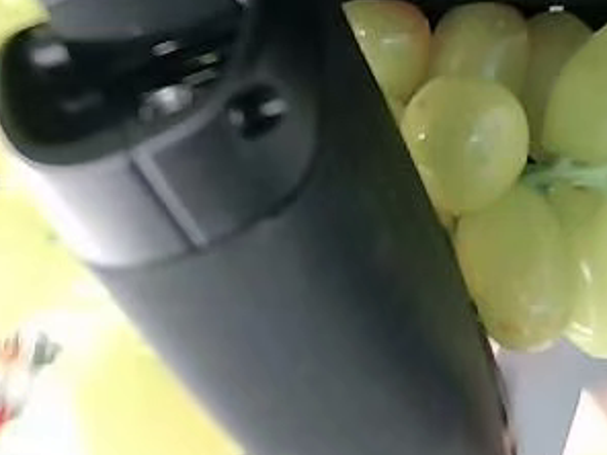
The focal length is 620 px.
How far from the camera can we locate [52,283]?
10.5cm

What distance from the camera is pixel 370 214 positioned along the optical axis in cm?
6.0

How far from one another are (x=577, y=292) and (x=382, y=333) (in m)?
0.048

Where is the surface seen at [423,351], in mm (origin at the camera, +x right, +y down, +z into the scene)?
(13, 14, 68)

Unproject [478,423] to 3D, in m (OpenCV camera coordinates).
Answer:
(0.023, 0.025, 0.079)

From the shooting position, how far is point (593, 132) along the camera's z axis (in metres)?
0.091

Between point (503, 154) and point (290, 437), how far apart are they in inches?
2.04

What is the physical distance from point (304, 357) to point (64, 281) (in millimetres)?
56

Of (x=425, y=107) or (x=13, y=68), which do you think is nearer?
(x=13, y=68)

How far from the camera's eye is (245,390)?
65 mm

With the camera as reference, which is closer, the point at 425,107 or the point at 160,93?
the point at 160,93

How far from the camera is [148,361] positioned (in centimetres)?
10.9

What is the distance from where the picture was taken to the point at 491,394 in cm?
8.2

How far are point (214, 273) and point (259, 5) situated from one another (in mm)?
23

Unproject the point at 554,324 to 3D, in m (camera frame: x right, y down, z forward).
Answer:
(0.041, 0.016, 0.097)

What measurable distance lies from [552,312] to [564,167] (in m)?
0.025

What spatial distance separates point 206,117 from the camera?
4.9cm

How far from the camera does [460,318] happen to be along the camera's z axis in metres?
0.073

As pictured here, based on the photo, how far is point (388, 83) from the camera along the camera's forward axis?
105 mm
